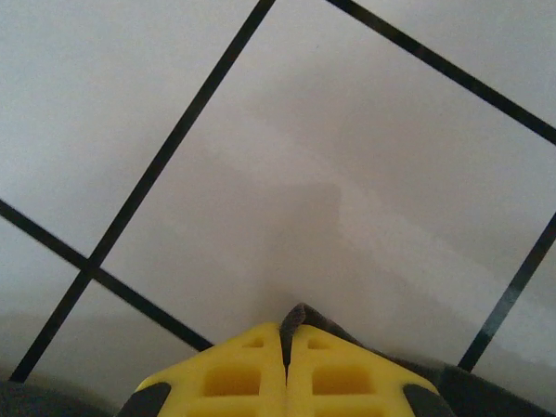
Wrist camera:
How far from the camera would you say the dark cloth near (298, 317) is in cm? 9.1 cm
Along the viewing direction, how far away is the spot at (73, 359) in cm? 10.0 cm
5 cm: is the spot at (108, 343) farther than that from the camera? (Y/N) Y
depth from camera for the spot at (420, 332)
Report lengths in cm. 9.8 cm
